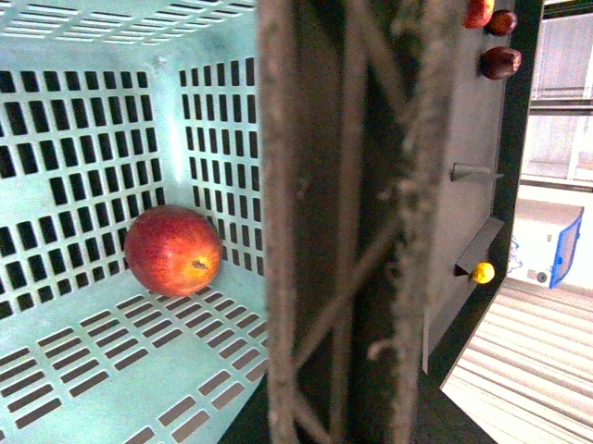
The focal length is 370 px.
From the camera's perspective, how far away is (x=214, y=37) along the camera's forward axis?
0.263m

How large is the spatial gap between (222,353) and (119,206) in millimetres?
149

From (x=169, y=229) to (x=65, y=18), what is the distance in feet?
0.509

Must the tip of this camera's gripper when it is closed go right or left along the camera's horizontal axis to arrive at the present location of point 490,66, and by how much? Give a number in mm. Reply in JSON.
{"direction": "right", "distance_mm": 479}

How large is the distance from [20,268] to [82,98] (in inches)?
5.22

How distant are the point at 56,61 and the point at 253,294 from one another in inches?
9.12

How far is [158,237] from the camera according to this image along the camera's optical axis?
0.297 m

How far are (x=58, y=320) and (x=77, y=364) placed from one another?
0.049 m

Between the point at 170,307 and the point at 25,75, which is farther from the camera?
the point at 170,307

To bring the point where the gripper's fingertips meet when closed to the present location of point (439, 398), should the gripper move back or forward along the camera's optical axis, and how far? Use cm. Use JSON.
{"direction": "back", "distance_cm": 3.4}

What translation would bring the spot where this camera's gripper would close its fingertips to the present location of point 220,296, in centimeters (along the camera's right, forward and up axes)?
(-7.8, 24.0, -4.3)

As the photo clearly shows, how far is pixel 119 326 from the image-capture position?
11.82 inches

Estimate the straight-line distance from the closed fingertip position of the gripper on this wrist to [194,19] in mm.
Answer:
217

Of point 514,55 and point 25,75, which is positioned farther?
point 514,55

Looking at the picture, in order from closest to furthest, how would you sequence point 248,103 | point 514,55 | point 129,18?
1. point 129,18
2. point 248,103
3. point 514,55

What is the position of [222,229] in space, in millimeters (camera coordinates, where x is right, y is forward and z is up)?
(-67, 340, -3)

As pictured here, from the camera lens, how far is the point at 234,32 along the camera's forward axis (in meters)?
0.252

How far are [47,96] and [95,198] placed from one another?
0.262ft

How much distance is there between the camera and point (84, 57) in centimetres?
26.6

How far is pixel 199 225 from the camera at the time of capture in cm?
32.0

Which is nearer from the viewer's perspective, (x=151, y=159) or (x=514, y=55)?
(x=151, y=159)

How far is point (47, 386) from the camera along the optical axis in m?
0.246

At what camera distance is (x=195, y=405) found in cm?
24.2

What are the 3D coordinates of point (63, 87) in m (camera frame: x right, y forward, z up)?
(-0.166, 0.261, 0.099)

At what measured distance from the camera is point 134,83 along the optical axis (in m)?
0.299

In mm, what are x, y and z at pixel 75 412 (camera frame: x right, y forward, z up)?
(-139, 232, -118)

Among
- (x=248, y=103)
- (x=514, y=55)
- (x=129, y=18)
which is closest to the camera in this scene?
(x=129, y=18)
